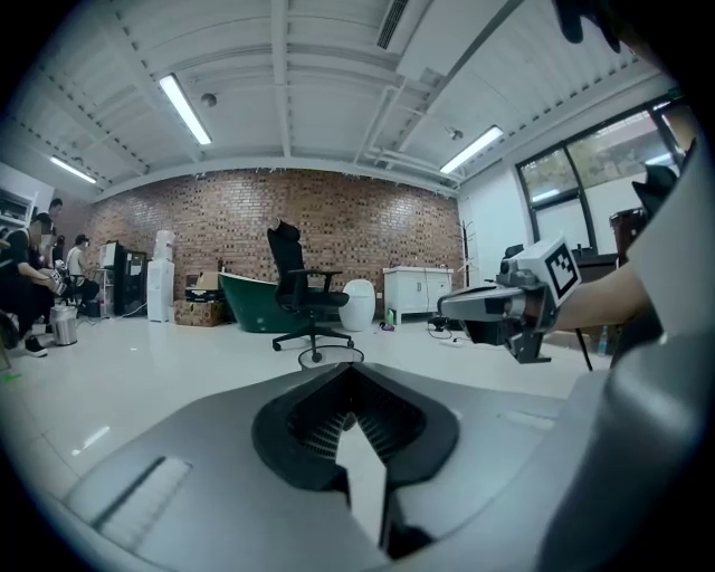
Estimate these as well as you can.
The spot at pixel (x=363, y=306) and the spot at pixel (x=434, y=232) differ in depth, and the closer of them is the spot at pixel (x=363, y=306).
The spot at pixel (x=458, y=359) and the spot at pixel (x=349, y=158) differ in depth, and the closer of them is the spot at pixel (x=458, y=359).
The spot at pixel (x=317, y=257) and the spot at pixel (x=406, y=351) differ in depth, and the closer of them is the spot at pixel (x=406, y=351).
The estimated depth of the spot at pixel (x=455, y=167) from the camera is 7 ft.
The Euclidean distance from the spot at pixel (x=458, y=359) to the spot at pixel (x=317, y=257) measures 7 ft.
